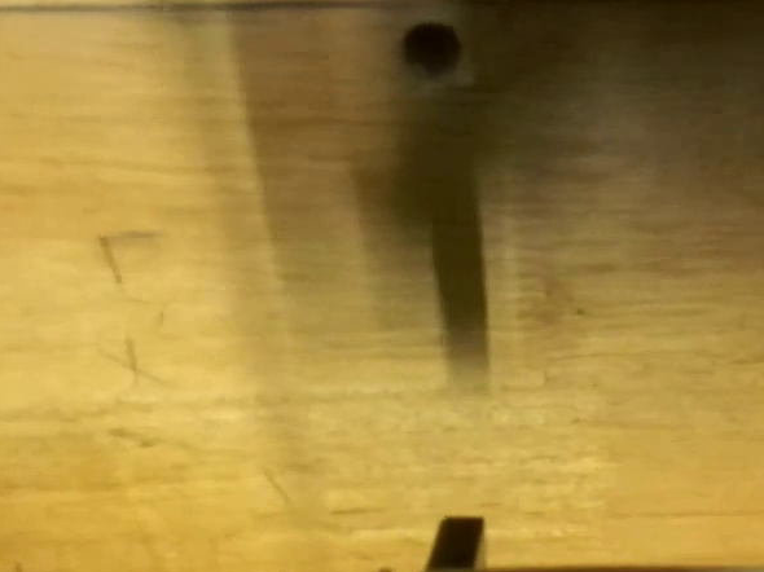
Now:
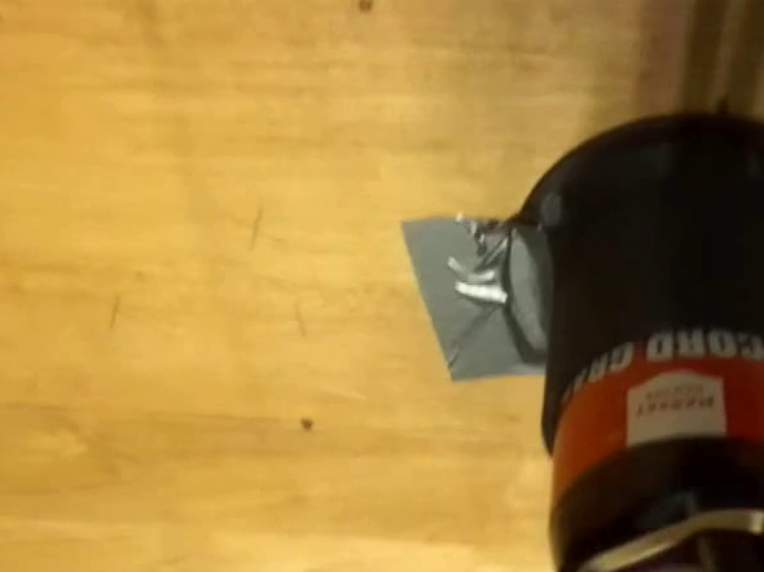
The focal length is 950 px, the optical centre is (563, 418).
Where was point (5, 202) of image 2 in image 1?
out of view
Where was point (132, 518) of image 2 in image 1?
out of view
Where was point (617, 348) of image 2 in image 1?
out of view
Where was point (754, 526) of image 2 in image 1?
on the gripper
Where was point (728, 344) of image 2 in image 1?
out of view
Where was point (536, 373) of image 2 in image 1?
out of view
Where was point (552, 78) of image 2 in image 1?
out of view
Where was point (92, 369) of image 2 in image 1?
out of view
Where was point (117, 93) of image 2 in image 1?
out of view
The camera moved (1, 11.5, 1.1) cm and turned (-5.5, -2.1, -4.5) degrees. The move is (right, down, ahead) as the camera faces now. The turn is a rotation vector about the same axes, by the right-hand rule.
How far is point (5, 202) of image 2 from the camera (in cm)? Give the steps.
Same point in image 1: out of view, so can't triangulate
Depth ≈ 28.5 cm
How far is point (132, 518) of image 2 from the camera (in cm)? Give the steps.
Same point in image 1: out of view, so can't triangulate
Depth ≈ 40.6 cm
